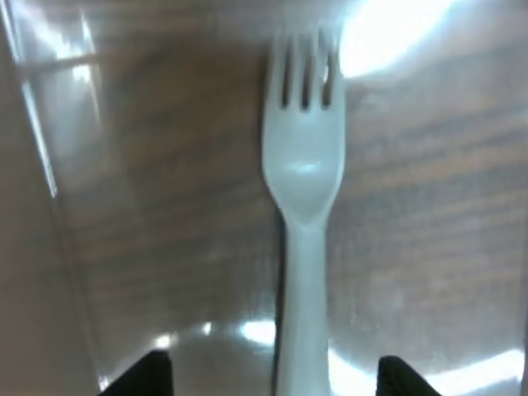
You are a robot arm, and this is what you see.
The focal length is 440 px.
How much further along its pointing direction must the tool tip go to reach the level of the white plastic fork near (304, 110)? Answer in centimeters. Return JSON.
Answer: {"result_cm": 6.7}
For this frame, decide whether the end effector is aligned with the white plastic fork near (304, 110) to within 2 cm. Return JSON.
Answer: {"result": false}
